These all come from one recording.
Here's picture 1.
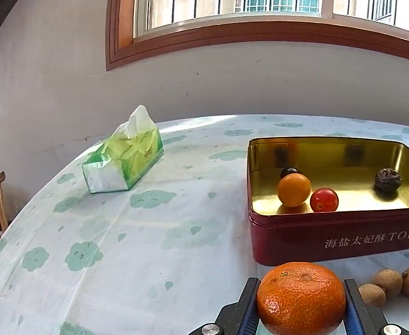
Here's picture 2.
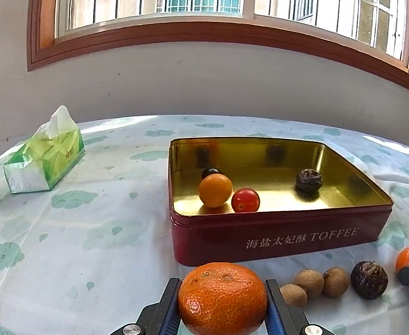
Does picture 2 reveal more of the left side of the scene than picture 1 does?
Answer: no
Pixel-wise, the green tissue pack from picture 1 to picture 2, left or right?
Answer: left
